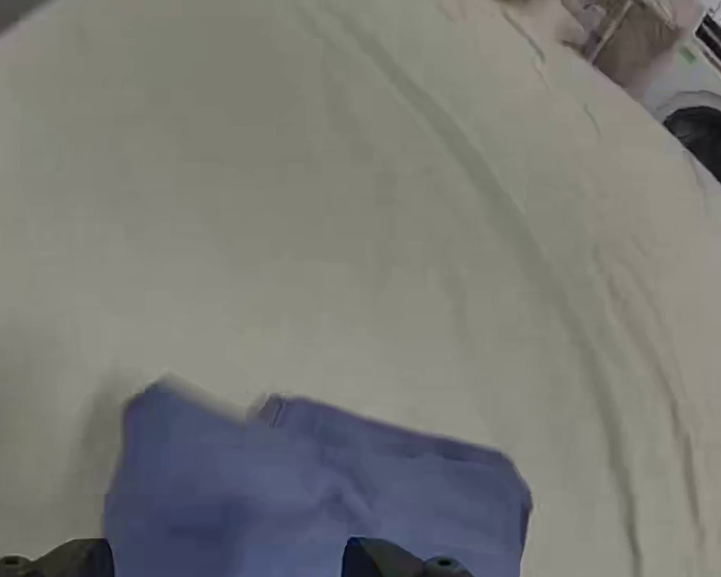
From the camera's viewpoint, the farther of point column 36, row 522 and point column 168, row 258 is point column 168, row 258.
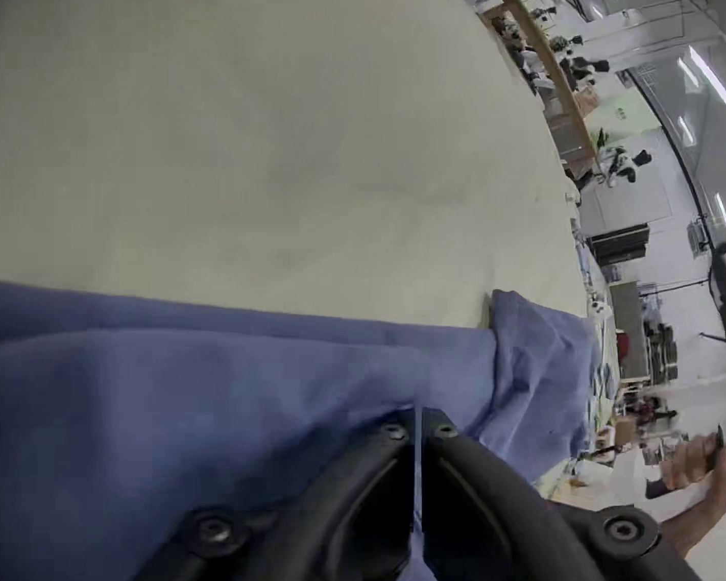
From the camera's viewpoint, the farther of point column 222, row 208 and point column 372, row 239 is point column 372, row 239.
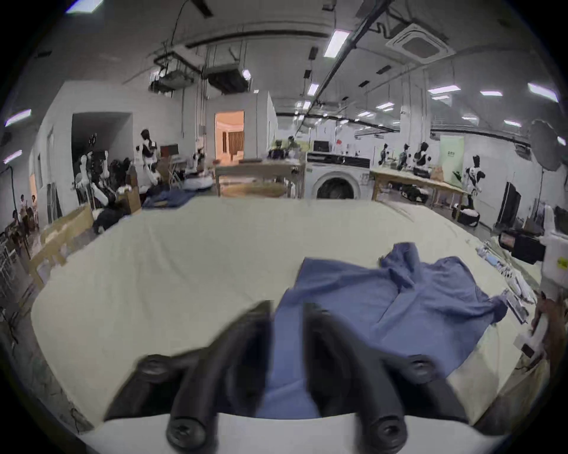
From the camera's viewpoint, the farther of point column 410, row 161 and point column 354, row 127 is point column 354, row 127.
